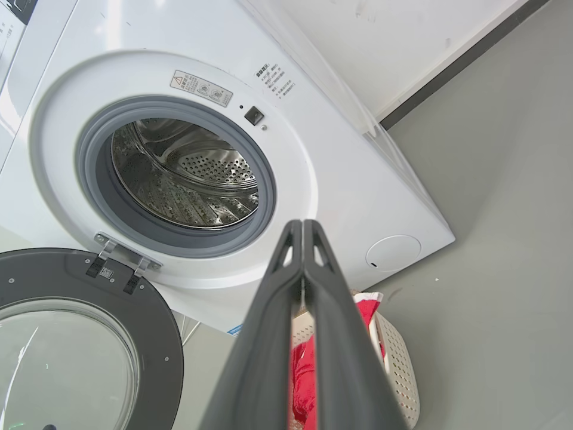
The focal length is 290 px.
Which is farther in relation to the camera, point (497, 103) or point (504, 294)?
point (497, 103)

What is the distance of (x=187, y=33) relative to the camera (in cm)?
35.2

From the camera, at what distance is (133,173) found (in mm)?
704

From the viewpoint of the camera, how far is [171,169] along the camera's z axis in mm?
927

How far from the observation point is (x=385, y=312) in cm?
64.6

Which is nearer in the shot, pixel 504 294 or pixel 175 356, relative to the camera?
pixel 504 294

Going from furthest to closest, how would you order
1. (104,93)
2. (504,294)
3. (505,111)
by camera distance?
(505,111) → (504,294) → (104,93)

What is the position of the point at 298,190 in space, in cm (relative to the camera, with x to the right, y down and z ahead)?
(2.0, -4.4, 52.0)

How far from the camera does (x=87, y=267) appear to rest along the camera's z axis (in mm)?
560

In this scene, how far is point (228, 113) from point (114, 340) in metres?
0.453

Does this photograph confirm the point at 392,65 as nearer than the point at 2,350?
No

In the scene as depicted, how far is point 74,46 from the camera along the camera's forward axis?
0.367 m

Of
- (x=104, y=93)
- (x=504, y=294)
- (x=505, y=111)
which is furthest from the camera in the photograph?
(x=505, y=111)

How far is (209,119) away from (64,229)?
373mm

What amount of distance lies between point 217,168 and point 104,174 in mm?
405

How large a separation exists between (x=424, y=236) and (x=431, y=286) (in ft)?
0.377

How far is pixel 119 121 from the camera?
43.8cm

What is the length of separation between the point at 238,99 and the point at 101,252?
0.413 m

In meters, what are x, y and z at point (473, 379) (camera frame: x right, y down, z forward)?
(0.301, 0.267, 0.460)

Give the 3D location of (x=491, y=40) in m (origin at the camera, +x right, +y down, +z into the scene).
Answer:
(0.625, -0.534, 0.853)

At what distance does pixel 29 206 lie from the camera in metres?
0.535

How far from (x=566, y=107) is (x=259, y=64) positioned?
0.665 metres

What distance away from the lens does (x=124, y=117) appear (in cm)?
43.4
